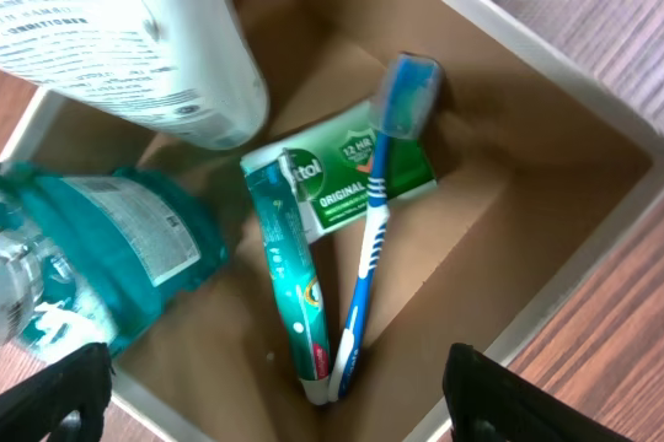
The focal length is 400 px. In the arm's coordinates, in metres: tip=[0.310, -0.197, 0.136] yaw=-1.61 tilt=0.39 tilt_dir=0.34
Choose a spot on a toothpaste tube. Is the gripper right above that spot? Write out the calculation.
Toothpaste tube: at (292, 283)
Spot straight below the gripper: (310, 270)
Offset right in the image ≈ -0.009 m
Offset up in the image ≈ -0.005 m
Image right, in the arm's axes = (cos(yaw), sin(yaw)) = (cos(-1.61), sin(-1.61)) = (-0.039, -0.999)
Image up, in the arm's axes = (-sin(yaw), cos(yaw)) = (0.999, -0.039)
Move = offset right * image right + offset up * image up = -0.009 * (-0.039, -0.999) + (-0.005) * (0.999, -0.039) = (-0.005, 0.009) m
Target = tip + move = (0.310, -0.197) + (-0.005, 0.009) = (0.305, -0.188) m
Distance to move = sqrt((-0.005)^2 + 0.009^2) = 0.010 m
Lined up (within 0.02 m)? 0.010 < 0.02, so yes
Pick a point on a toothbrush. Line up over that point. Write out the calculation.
Toothbrush: at (371, 233)
Spot straight below the gripper: (310, 270)
Offset right in the image ≈ 0.030 m
Offset up in the image ≈ 0.019 m
Image right, in the arm's axes = (cos(yaw), sin(yaw)) = (cos(-1.61), sin(-1.61)) = (-0.039, -0.999)
Image up, in the arm's axes = (-sin(yaw), cos(yaw)) = (0.999, -0.039)
Move = offset right * image right + offset up * image up = 0.030 * (-0.039, -0.999) + 0.019 * (0.999, -0.039) = (0.018, -0.031) m
Target = tip + move = (0.310, -0.197) + (0.018, -0.031) = (0.328, -0.228) m
Distance to move = sqrt(0.018^2 + (-0.031)^2) = 0.036 m
Already lined up (within 0.02 m)? 0.036 >= 0.02, so no
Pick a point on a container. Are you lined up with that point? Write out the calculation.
Container: at (501, 233)
Spot straight below the gripper: (310, 270)
Offset right in the image ≈ 0.090 m
Offset up in the image ≈ 0.021 m
Image right, in the arm's axes = (cos(yaw), sin(yaw)) = (cos(-1.61), sin(-1.61)) = (-0.039, -0.999)
Image up, in the arm's axes = (-sin(yaw), cos(yaw)) = (0.999, -0.039)
Move = offset right * image right + offset up * image up = 0.090 * (-0.039, -0.999) + 0.021 * (0.999, -0.039) = (0.017, -0.091) m
Target = tip + move = (0.310, -0.197) + (0.017, -0.091) = (0.327, -0.288) m
Distance to move = sqrt(0.017^2 + (-0.091)^2) = 0.093 m
Lined up (within 0.02 m)? 0.093 >= 0.02, so no
